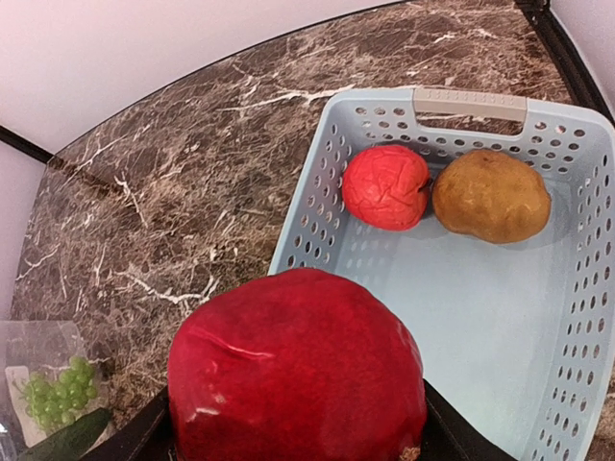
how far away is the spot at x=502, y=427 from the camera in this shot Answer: 178 mm, roughly.
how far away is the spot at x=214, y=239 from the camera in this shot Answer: 350 mm, roughly.
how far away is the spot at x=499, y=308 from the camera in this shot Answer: 209 mm, roughly.
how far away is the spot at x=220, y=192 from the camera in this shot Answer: 370 mm, roughly.
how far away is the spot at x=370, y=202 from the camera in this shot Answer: 228 mm, roughly.
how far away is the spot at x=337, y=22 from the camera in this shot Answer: 389 mm, roughly.
